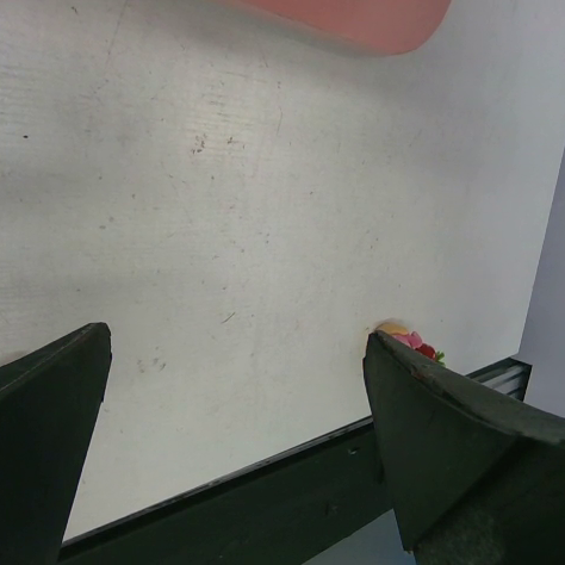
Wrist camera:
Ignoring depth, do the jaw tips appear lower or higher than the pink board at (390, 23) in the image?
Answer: Lower
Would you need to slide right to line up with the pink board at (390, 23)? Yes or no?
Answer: Yes
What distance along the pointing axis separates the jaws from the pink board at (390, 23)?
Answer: 292 millimetres
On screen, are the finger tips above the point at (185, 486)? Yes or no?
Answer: Yes
